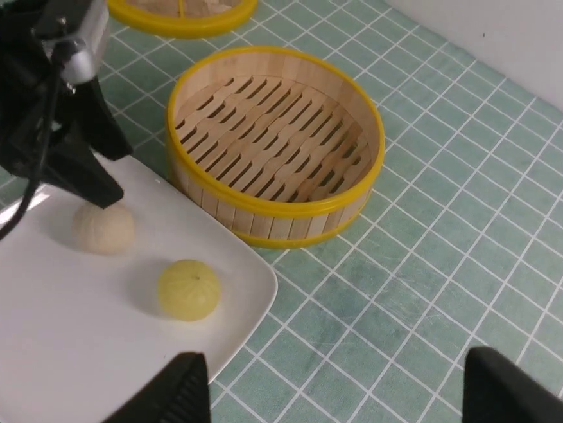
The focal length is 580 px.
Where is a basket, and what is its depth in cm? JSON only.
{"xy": [277, 134], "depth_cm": 63.5}
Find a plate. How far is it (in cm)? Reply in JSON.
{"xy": [34, 315], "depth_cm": 48.8}
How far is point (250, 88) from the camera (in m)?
0.664
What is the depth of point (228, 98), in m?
0.649
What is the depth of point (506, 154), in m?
0.736
